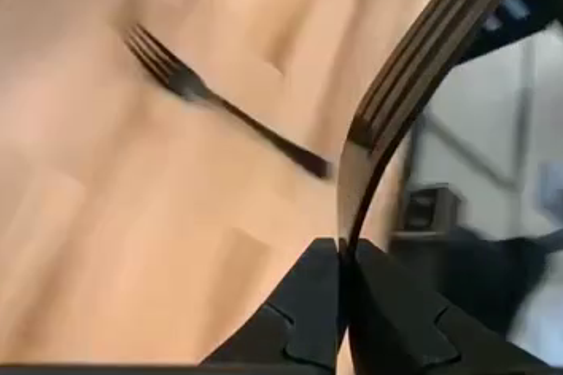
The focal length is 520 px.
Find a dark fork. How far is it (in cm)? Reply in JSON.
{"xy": [170, 72], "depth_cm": 32.6}
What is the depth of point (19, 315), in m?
0.25
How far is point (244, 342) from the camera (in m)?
0.06
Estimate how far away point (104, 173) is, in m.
0.29
